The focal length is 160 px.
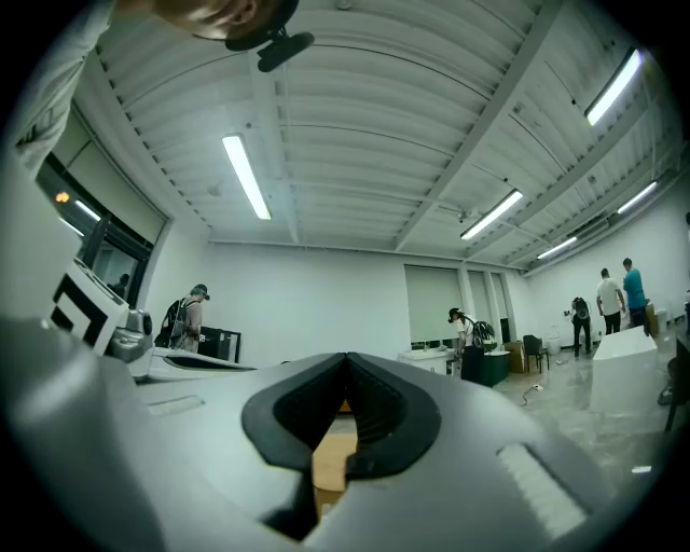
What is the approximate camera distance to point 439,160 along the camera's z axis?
4.794ft

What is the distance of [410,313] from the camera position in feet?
10.08

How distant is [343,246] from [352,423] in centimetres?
275.4

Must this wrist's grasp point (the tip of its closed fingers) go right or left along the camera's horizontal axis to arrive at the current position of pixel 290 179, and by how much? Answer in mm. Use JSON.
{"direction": "left", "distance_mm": 618}

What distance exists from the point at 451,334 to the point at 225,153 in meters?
4.83

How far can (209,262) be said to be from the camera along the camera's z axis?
2713 mm

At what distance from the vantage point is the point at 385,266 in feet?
10.47

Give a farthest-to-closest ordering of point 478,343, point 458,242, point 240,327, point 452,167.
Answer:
point 458,242, point 240,327, point 478,343, point 452,167

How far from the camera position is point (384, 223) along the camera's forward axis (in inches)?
104.10

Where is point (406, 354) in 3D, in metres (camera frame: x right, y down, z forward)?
(0.977, 1.316, 2.426)

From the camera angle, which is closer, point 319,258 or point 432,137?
point 432,137

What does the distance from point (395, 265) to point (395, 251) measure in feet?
0.99

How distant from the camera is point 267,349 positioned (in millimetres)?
2372

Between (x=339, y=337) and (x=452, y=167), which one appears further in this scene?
(x=339, y=337)

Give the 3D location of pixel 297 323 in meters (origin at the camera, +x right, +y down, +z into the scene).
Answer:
(-0.839, 0.836, 2.589)

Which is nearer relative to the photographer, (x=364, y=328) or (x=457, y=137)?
(x=457, y=137)

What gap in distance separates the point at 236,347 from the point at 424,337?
11.100ft

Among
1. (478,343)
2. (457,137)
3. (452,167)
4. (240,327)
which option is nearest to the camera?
(457,137)

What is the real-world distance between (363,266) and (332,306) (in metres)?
0.98

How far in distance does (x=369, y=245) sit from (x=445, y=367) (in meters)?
2.52

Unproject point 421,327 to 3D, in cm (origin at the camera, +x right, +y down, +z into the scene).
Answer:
(146.7, 106.2, 299.9)

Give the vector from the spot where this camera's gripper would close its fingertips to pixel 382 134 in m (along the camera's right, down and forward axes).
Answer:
(0.345, -1.410, 1.169)

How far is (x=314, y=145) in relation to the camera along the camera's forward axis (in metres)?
1.40

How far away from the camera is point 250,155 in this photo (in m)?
1.44

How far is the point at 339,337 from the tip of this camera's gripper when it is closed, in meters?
2.69

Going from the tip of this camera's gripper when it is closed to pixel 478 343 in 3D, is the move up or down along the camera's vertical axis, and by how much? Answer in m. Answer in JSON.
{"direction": "down", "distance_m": 0.918}

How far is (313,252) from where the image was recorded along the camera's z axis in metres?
3.08
